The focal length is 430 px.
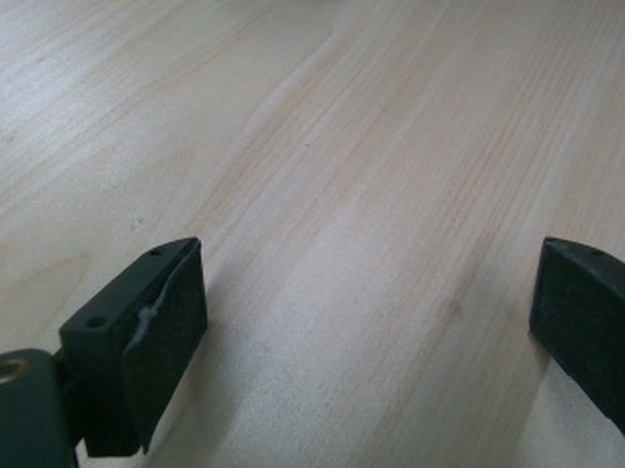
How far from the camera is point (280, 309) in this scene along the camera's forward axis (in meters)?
0.106

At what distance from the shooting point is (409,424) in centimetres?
9.3

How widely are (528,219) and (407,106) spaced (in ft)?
0.173

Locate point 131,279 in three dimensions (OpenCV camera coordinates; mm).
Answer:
(-31, 8, 73)

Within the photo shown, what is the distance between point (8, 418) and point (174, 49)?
13.8 cm

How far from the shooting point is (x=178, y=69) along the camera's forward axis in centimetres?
15.0

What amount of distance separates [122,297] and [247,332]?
0.134ft

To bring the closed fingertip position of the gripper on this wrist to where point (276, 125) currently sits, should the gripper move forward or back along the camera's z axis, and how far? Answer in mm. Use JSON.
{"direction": "forward", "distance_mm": 23}

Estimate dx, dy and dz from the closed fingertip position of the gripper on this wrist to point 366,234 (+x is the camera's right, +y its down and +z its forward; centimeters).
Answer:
(0.1, -0.7, 0.3)

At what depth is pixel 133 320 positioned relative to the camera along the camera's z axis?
0.066m

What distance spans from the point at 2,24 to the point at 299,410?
180 millimetres

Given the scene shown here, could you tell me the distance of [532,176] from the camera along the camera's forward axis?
0.406 feet

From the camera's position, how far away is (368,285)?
109 mm

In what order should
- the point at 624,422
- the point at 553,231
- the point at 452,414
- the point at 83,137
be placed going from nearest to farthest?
the point at 624,422
the point at 452,414
the point at 553,231
the point at 83,137

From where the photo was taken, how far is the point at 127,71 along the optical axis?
0.492ft

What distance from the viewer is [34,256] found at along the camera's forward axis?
0.116 meters

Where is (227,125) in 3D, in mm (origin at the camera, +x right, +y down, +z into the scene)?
(-27, -35, 137)

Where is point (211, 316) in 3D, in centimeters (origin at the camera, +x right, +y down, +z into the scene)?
(-2.5, 2.1, 10.6)

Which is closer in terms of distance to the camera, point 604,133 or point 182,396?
point 182,396

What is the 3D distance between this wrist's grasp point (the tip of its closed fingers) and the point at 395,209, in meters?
0.019

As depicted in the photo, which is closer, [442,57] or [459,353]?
[459,353]

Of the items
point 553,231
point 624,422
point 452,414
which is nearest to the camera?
point 624,422

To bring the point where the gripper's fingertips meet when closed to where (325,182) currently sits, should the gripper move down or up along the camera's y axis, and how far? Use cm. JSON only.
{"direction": "up", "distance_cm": 2.3}

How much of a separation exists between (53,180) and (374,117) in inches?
3.92

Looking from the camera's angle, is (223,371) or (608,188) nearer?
(223,371)

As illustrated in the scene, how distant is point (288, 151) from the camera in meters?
0.131
